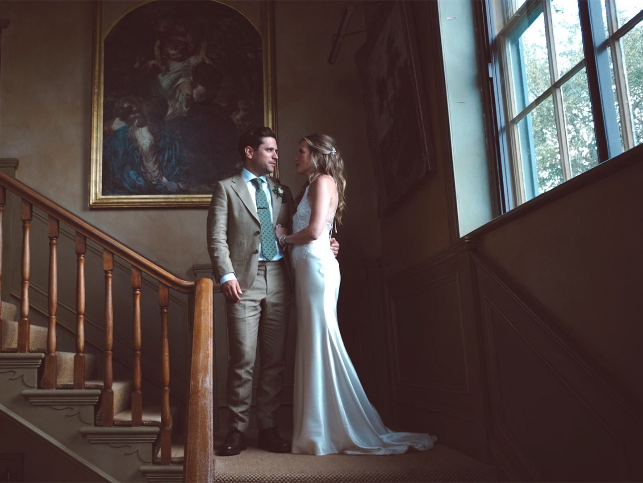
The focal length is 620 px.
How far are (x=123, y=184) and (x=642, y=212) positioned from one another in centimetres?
389

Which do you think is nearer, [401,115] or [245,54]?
[401,115]

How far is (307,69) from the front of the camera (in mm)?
5120

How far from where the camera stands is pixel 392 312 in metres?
4.45

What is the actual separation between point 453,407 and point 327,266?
100 centimetres

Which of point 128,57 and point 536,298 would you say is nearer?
point 536,298

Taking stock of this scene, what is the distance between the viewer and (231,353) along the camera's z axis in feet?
11.0

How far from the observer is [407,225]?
417cm

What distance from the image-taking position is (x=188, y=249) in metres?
4.81

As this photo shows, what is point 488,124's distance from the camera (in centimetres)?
342

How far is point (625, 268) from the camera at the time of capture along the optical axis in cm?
195

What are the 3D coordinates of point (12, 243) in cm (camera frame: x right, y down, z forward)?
(-236, 2, 467)

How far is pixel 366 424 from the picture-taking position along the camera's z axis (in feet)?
10.2

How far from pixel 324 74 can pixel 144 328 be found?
249 centimetres

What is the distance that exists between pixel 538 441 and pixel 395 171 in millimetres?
2165

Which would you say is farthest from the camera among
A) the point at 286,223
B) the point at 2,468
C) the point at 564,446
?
the point at 2,468

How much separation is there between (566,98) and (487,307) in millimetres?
983

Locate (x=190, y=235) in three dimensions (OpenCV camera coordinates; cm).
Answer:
(-103, -5, 483)

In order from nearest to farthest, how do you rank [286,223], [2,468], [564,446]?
[564,446], [286,223], [2,468]

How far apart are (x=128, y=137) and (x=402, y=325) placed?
8.47 feet

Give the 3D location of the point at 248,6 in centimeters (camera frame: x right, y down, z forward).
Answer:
(-61, -197, 518)

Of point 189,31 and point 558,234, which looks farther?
point 189,31

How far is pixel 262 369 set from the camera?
343 cm
